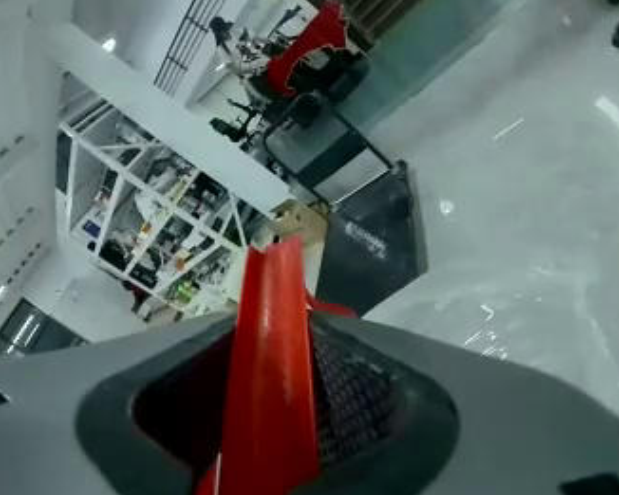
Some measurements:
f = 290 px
1. How long would a straight line from the spot at (x=128, y=321) to the spot at (x=61, y=48) be, in feet? Round it.
18ft
2. How long would a straight line from the spot at (x=42, y=139) to the spot at (x=297, y=137) be, in feet? Round it.
10ft
3. How long would a straight line from the spot at (x=31, y=74) to the spot at (x=255, y=16) be, in feet? Round it.
22ft
4. Estimate the camera's range to the spot at (x=128, y=321). In feet, please. Round it.
18ft
5. Work out how far the spot at (x=37, y=181) is from the camera's viewpoint. In feet, please. Round it.
9ft
6. From the viewpoint of this shot, is the spot at (x=31, y=74) under 2ft away? Answer yes or no.
No
